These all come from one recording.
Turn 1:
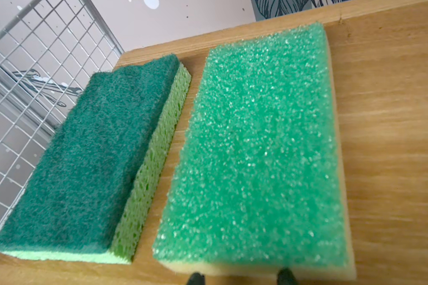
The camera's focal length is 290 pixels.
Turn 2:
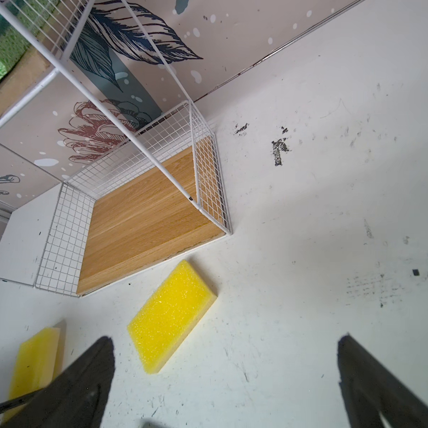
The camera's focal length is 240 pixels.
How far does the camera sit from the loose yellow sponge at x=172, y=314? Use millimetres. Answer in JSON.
{"estimate_mm": 298}

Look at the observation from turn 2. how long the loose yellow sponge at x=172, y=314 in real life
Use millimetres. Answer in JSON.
{"estimate_mm": 116}

